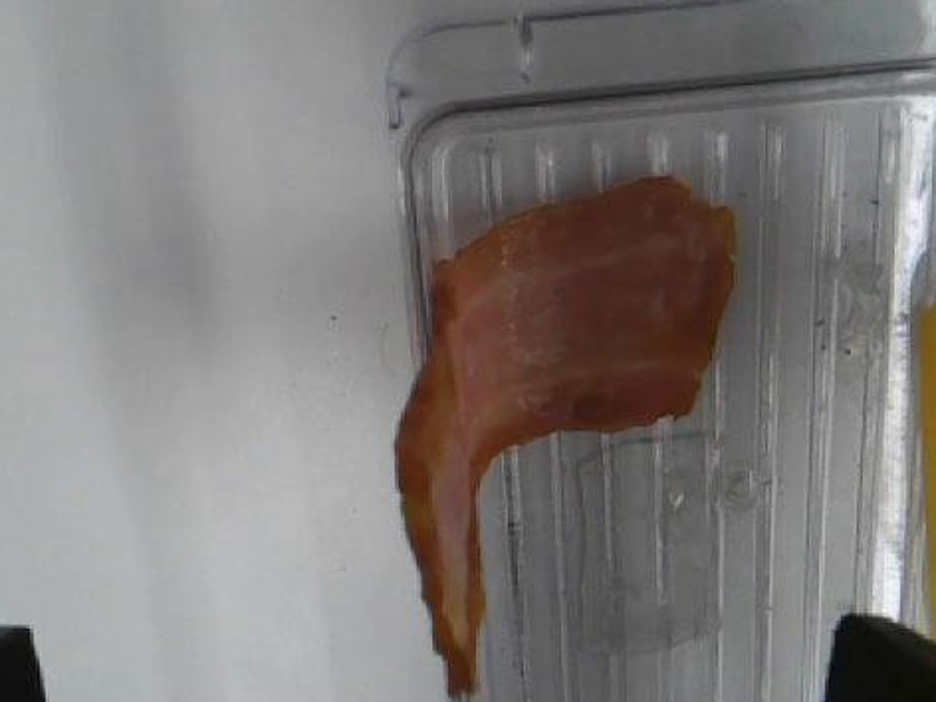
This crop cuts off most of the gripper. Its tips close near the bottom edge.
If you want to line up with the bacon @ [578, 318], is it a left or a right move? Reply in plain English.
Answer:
To grasp the bacon @ [578, 318], the jaws have to slide right.
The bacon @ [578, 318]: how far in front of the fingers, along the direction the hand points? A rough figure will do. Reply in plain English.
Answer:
Moving straight along its axis, the tool tip reaches the level of the bacon @ [578, 318] after 9 cm.
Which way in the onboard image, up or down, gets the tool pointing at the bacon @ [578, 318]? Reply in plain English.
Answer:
In the wrist camera frame, the gripper points at the bacon @ [578, 318] by going up.
